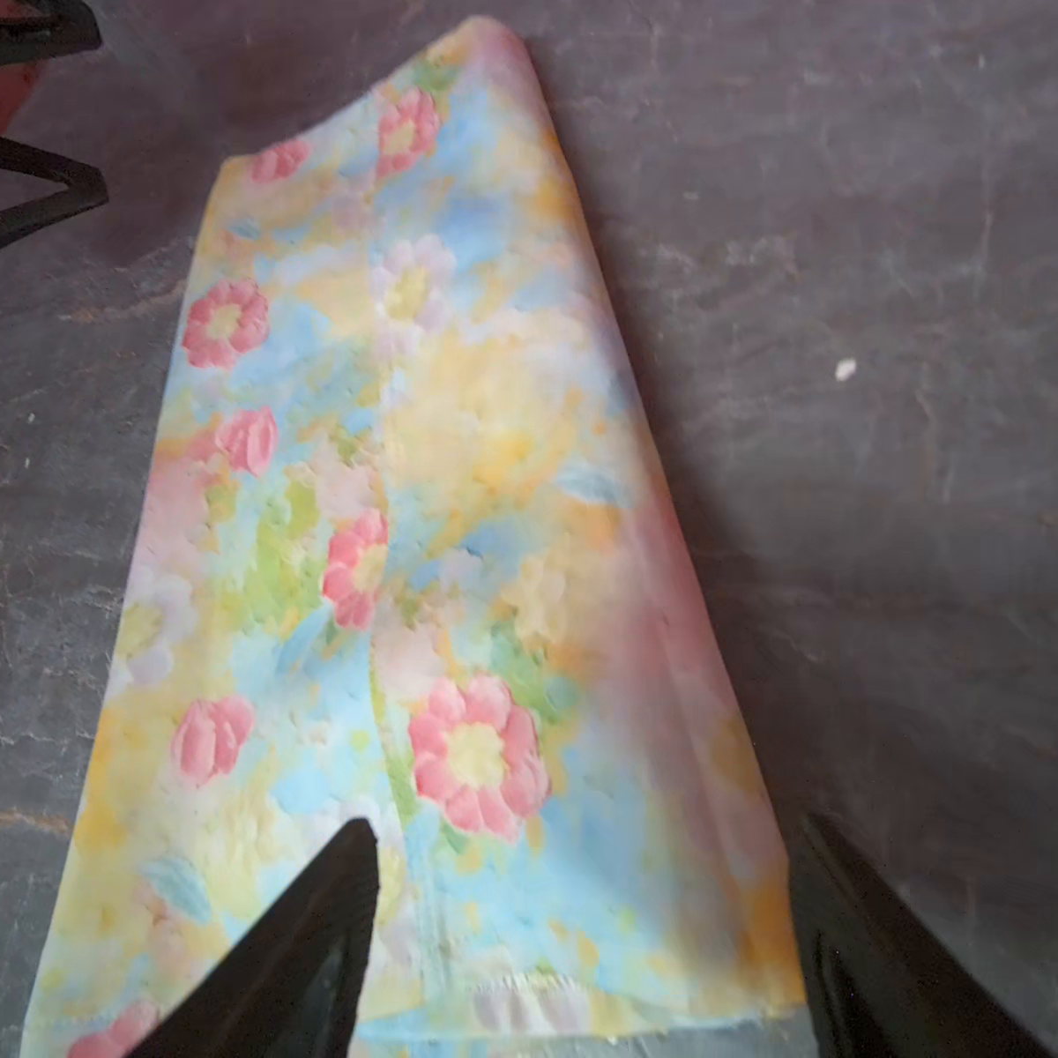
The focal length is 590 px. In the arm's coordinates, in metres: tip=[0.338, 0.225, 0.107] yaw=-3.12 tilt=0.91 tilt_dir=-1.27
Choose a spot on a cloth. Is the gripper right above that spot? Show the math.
Cloth: pixel (418, 644)
Where the gripper would land: (653, 834)
Gap right in the picture ≈ -0.069 m
Gap up in the picture ≈ 0.047 m
Picture right, in the arm's axes = (cos(yaw), sin(yaw)) = (cos(-3.12), sin(-3.12)) = (-1.000, -0.022)
Picture up, in the arm's axes = (-sin(yaw), cos(yaw)) = (0.022, -1.000)
Move = gap right · picture right + gap up · picture up = -0.069 · (-1.000, -0.022) + 0.047 · (0.022, -1.000) = (0.070, -0.045) m
Target = tip + move = (0.338, 0.225) + (0.070, -0.045) = (0.408, 0.180) m
Length of the move = √(0.070² + (-0.045)²) = 0.083 m
Lined up (within 0.02 m)? 0.083 ≥ 0.02, so no
